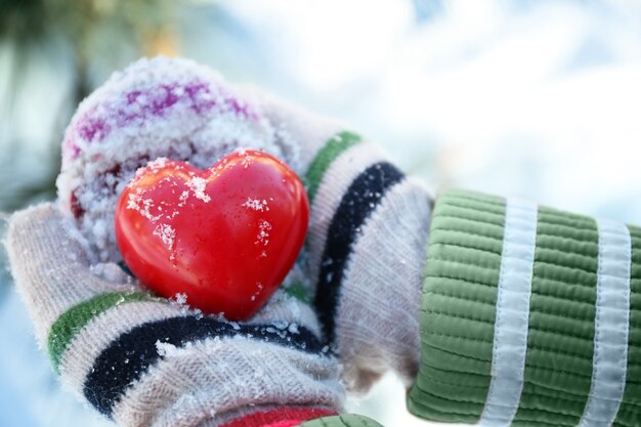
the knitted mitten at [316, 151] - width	91 millimetres
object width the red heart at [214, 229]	66 millimetres
